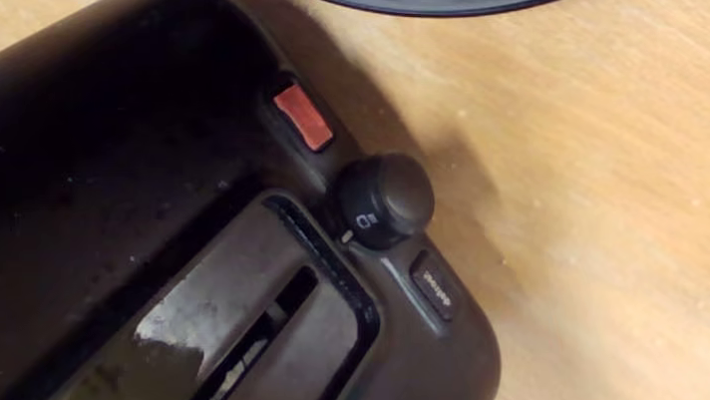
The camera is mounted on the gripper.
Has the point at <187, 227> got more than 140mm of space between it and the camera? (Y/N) Y
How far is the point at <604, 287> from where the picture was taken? Close to 333mm.
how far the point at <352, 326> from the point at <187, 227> Straight line: 74mm.
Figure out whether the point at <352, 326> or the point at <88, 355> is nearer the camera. Should be the point at <88, 355>.
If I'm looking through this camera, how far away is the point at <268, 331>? Looks like 251mm.
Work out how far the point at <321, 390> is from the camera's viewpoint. Roughly 257mm from the viewpoint.
